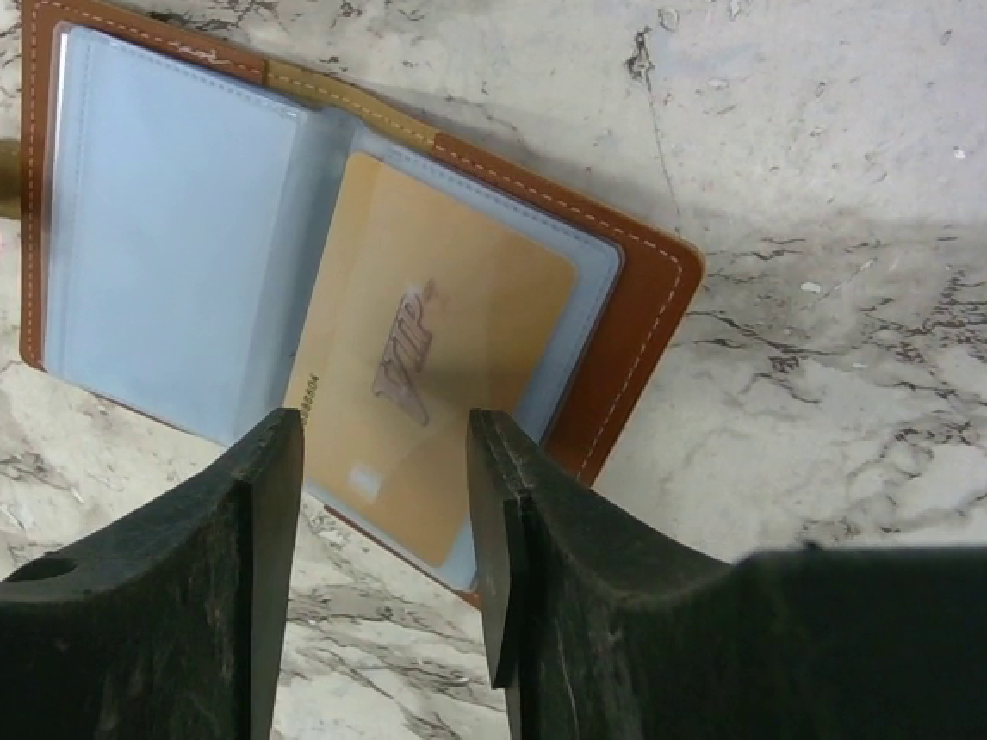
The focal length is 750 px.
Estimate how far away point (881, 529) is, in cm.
17.1
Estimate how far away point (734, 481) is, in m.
0.18
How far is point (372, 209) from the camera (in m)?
0.15
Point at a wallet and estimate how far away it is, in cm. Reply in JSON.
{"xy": [295, 257], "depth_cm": 16.9}
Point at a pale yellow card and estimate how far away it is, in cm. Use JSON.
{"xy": [443, 291], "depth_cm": 15.3}
